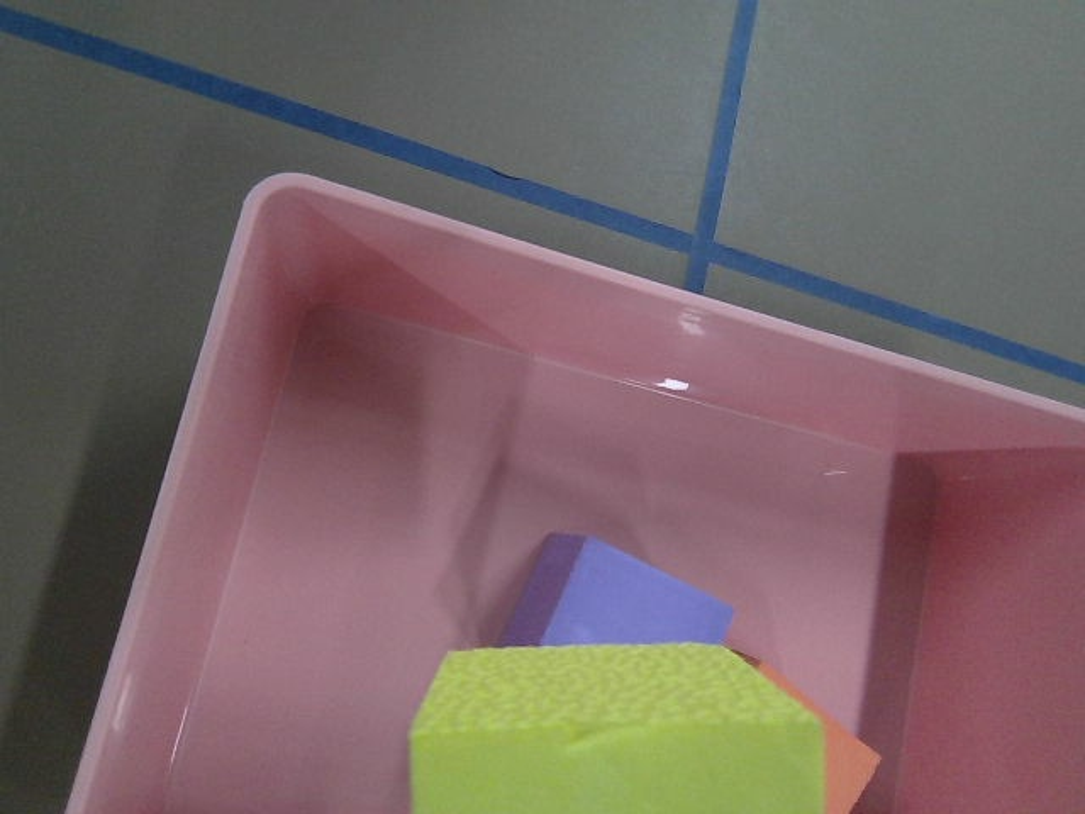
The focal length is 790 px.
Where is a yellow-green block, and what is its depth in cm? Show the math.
Location: (594, 728)
Opposite edges: (412, 729), (821, 729)
Span in the image = 821 - 412 = 409 px
Actual span: about 5.3 cm
Depth = focal length * actual span / span in the image = 790 * 5.3 / 409 = 10.2 cm
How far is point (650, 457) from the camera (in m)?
0.342
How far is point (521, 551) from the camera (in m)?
0.325
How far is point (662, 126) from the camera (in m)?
0.366
